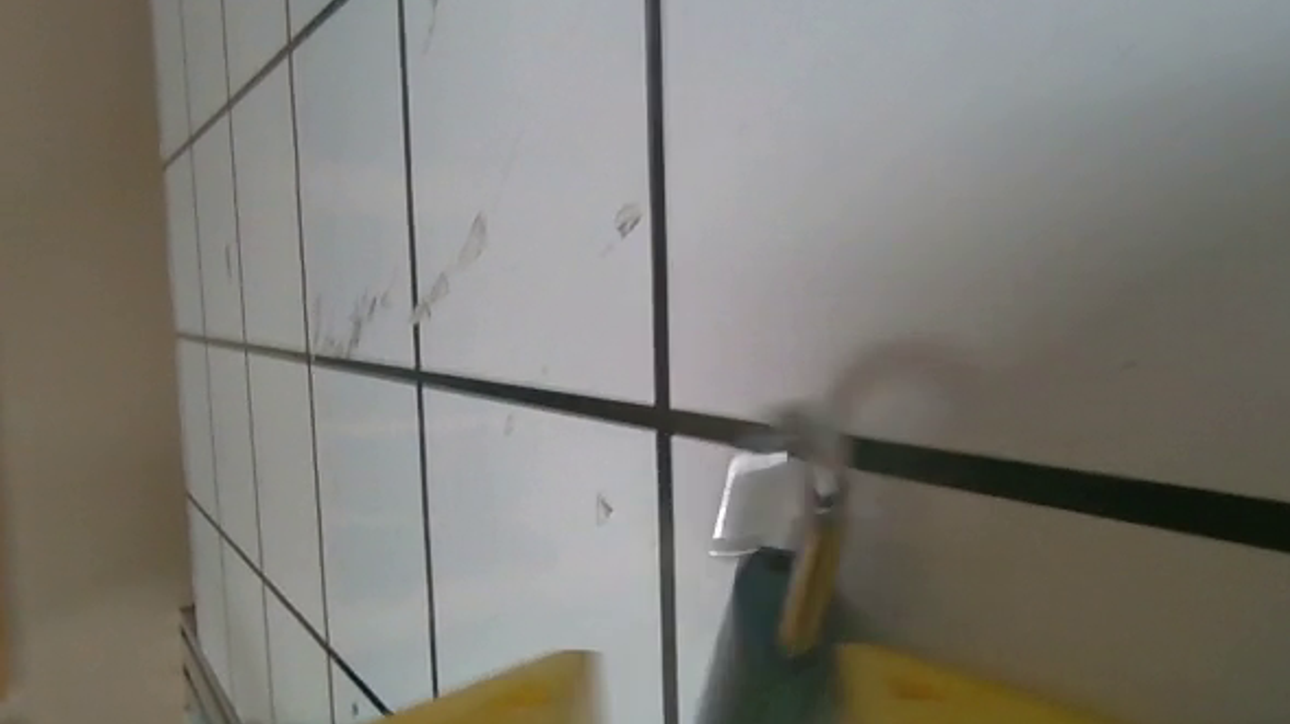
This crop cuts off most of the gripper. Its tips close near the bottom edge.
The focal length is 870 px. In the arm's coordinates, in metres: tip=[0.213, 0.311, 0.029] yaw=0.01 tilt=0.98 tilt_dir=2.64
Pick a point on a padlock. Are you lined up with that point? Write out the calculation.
Padlock: at (764, 661)
Where the gripper would land if it went straight down: (785, 671)
Offset right in the picture ≈ -0.003 m
Offset up in the picture ≈ 0.000 m
Picture right, in the arm's axes = (cos(yaw), sin(yaw)) = (cos(0.01), sin(0.01)) = (1.000, 0.010)
Picture up, in the arm's axes = (-sin(yaw), cos(yaw)) = (-0.010, 1.000)
Move = offset right × picture right + offset up × picture up = -0.003 × (1.000, 0.010) + 0.000 × (-0.010, 1.000) = (-0.003, 0.000) m
New position = tip + move = (0.213, 0.311) + (-0.003, 0.000) = (0.210, 0.311) m
Distance to move = √((-0.003)² + 0.000²) = 0.003 m
Lined up (within 0.02 m)? 0.003 < 0.02, so yes
